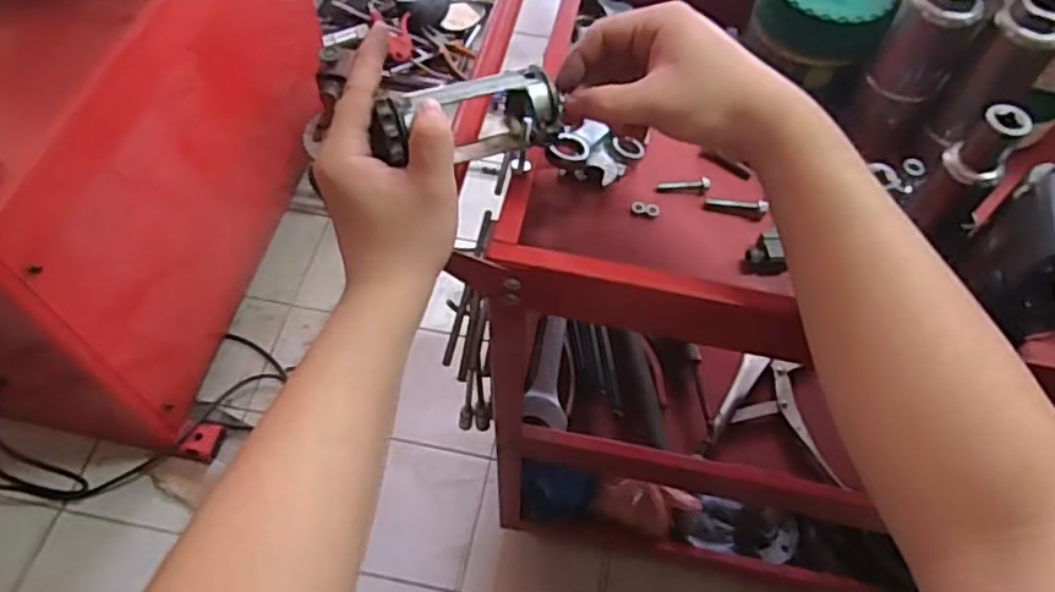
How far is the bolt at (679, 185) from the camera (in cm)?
54.9
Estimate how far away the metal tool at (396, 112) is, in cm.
44.2
